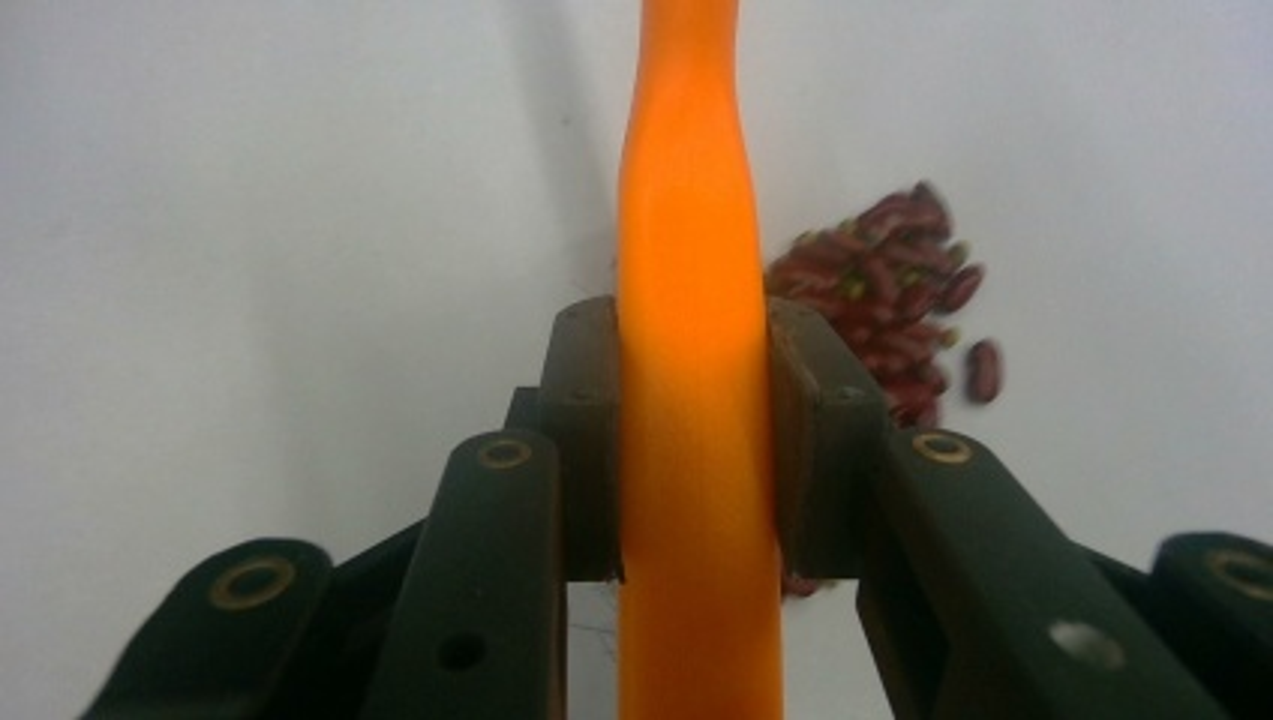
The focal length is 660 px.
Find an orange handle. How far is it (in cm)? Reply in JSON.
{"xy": [701, 622], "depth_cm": 8.4}
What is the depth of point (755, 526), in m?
0.087
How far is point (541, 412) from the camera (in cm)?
7.7
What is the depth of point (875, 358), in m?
0.155
